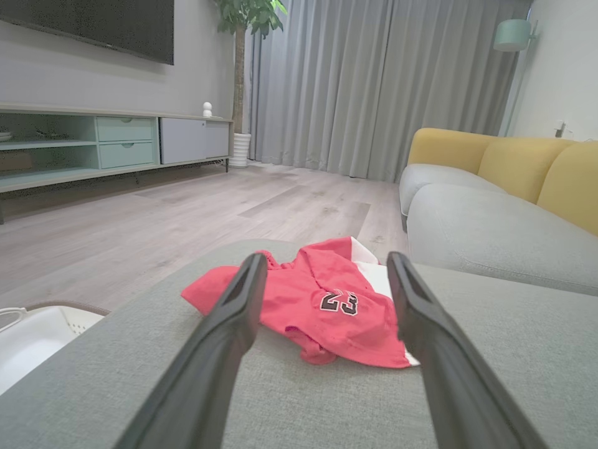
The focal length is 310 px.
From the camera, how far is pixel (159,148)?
About 2.19 m
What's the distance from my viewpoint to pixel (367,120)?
About 3.58 m
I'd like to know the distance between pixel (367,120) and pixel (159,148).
About 2.35 m
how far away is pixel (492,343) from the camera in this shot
About 0.29 m
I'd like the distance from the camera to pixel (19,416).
About 0.22 m
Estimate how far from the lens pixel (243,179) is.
About 2.86 m
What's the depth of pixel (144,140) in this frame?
About 2.06 m
